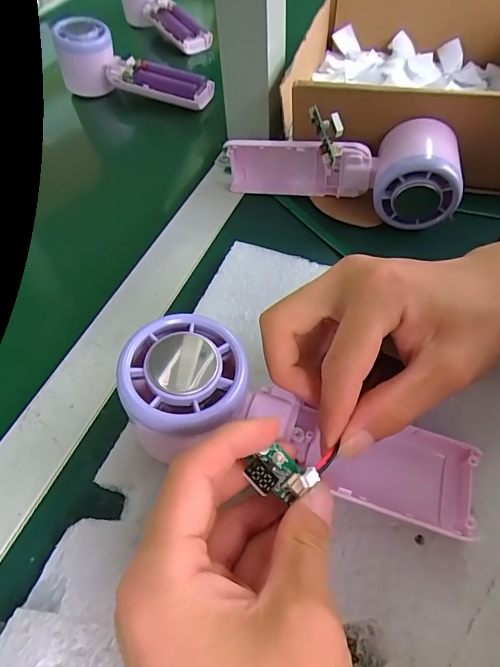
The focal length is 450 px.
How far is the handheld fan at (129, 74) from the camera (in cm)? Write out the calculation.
Endpoints: (52, 25), (205, 107)
Real size: about 17.5 cm
Size in the image = sqrt((205 - 52)^2 + (107 - 25)^2) = 174 px
Distance from the camera = focal length * real size / size in the image = 450 * 17.5 / 174 = 45.3 cm
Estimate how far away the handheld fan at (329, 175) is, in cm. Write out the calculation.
Endpoints: (227, 154), (463, 178)
Real size: about 17.2 cm
Size in the image = sqrt((463 - 227)^2 + (178 - 154)^2) = 237 px
Distance from the camera = focal length * real size / size in the image = 450 * 17.2 / 237 = 32.7 cm
